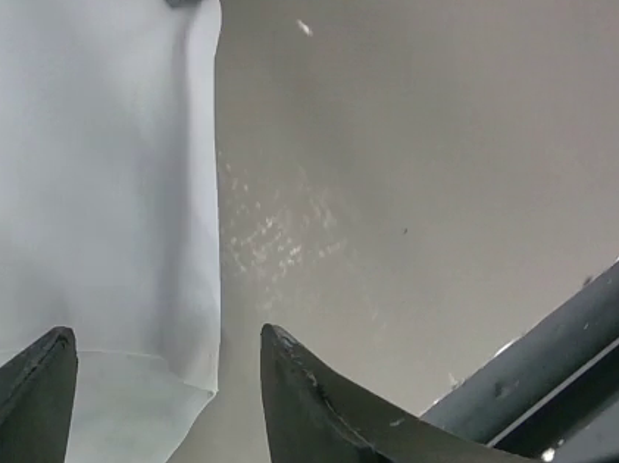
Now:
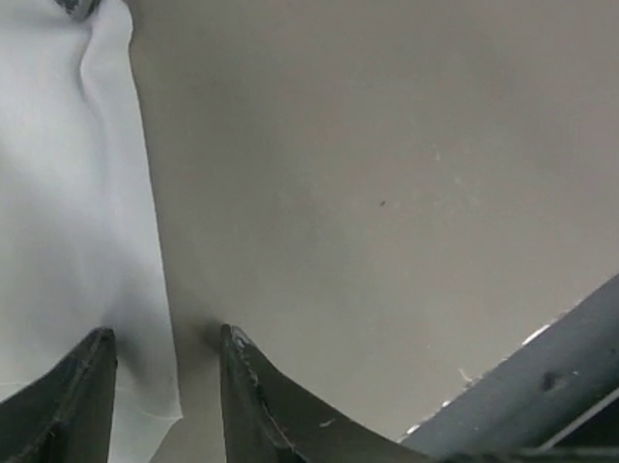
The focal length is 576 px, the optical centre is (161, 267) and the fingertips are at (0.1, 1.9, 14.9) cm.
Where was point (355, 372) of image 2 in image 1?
[368, 371]
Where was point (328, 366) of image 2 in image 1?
[347, 364]
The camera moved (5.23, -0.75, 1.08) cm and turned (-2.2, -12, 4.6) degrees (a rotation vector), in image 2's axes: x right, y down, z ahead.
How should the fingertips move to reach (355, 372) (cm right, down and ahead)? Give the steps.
Match in image 1: (368, 371)
Lens distortion: small
With the camera's turn undone = (368, 371) rotated by (2.2, 12, -4.6) degrees = (524, 334)
Disparity in x = 524 - 355 = 169 px
Pixels from centre = 524 - 161 = 363 px
Depth = (focal length * move right - pixels from centre * move ahead) / disparity = (576 * 5.23 - 363 * 1.08) / 169 = (3012.48 - 392.04) / 169 = 2620.44 / 169 = 15.5 cm
Right of the camera = (x - centre x) * depth / focal length = (355 - 161) * 15.5 / 576 = 5.2 cm
Down from the camera = (y - centre y) * depth / focal length = (372 - 267) * 15.5 / 576 = 2.8 cm
From the fingertips = (right, down, depth) - fingertips = (5.2, 2.8, 15.5) - (0.1, 1.9, 14.9) = (5.1, 0.9, 0.6) cm
Between the fingers? no
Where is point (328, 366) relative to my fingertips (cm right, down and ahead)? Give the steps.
Match in image 1: (347, 364)
Lens distortion: small
With the camera's turn undone = (347, 364) rotated by (2.2, 12, -4.6) degrees = (498, 328)
Disparity in x = 498 - 328 = 170 px
Pixels from centre = 498 - 161 = 337 px
Depth = (focal length * move right - pixels from centre * move ahead) / disparity = (576 * 5.23 - 337 * 1.08) / 170 = (3012.48 - 363.96) / 170 = 2648.52 / 170 = 15.6 cm
Right of the camera = (x - centre x) * depth / focal length = (328 - 161) * 15.6 / 576 = 4.5 cm
Down from the camera = (y - centre y) * depth / focal length = (366 - 267) * 15.6 / 576 = 2.7 cm
From the fingertips = (right, down, depth) - fingertips = (4.5, 2.7, 15.6) - (0.1, 1.9, 14.9) = (4.4, 0.8, 0.7) cm
Between the fingers? maybe
